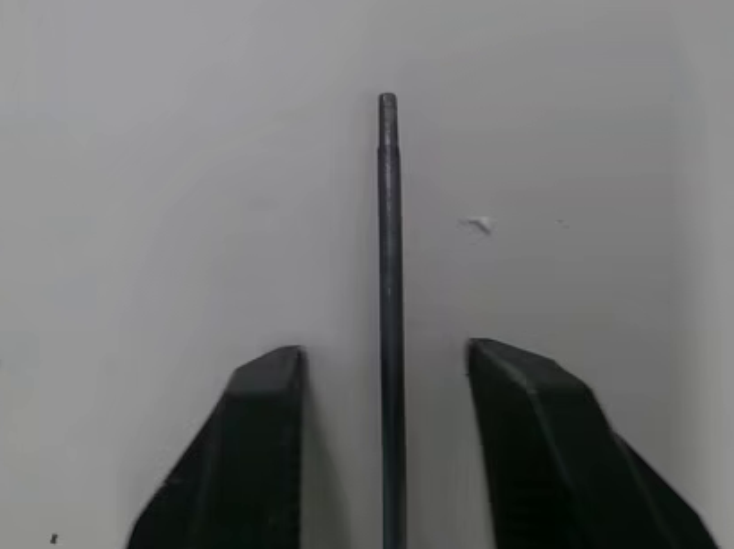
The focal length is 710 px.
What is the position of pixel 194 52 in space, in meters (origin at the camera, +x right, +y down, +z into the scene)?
(-0.025, -0.033, 0.103)

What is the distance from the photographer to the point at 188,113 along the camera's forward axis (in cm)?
10.2

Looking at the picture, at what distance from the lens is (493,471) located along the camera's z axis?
0.081 metres

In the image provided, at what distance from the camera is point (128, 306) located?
10.0 cm

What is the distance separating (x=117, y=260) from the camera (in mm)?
101

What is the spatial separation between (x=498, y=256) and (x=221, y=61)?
0.163 feet

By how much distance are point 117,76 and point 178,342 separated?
0.041 metres

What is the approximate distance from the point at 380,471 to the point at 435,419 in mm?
10

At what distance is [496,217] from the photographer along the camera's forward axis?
104 mm

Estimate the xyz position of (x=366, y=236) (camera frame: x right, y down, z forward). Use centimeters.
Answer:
(0.0, -0.5, 10.2)

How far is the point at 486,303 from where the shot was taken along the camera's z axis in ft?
0.338

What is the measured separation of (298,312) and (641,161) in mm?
55

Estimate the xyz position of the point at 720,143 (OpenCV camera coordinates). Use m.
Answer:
(0.052, -0.019, 0.107)

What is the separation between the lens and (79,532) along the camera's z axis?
9.8 centimetres

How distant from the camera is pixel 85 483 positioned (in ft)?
0.322

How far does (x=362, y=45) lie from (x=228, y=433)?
0.200ft

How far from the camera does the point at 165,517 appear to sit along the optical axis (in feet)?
0.214
